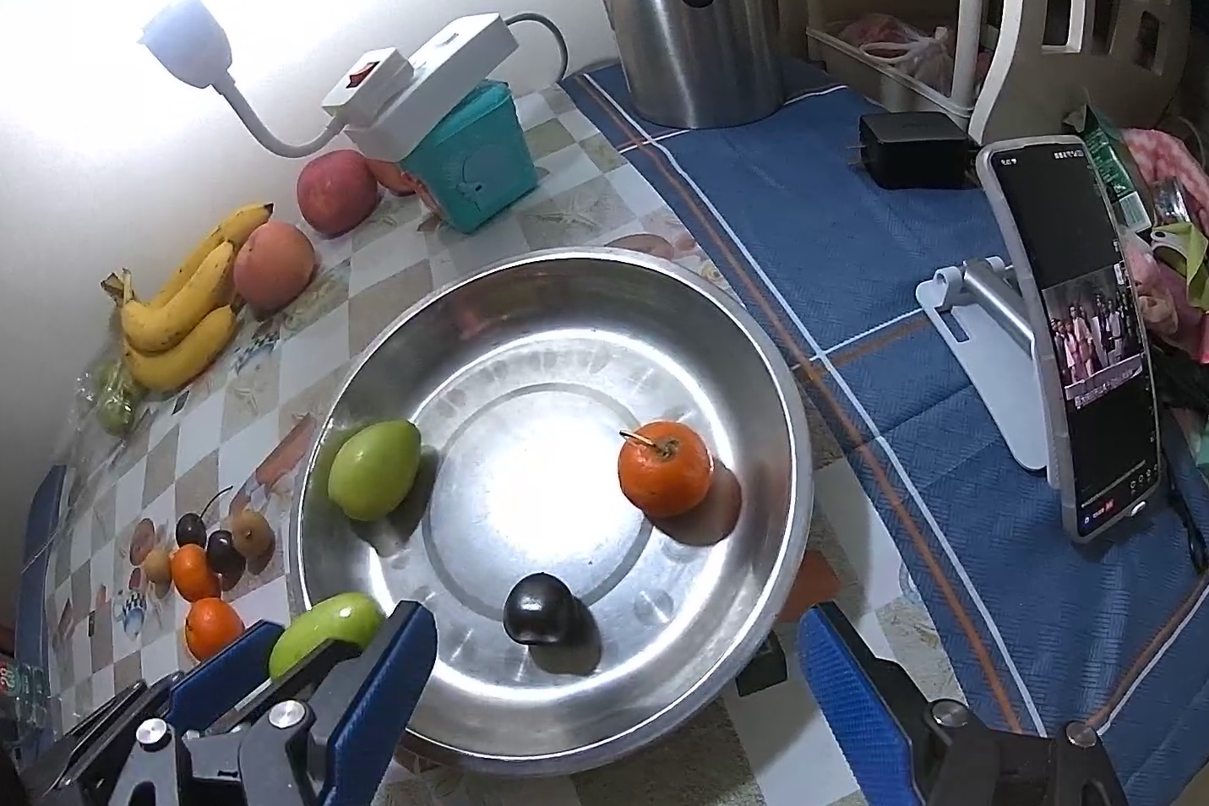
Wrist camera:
Question: what depth is the teal box at
Tell me briefly.
Answer: 11.0 inches from the camera.

Question: Between the small orange at x=665, y=465 and the steel bowl, which is nearer the lens? Tell me briefly.
Answer: Looks like the small orange.

Question: How wide does the hand have to open to take the small orange at x=665, y=465? Tell me briefly.
Answer: Somewhere near 1.4 inches.

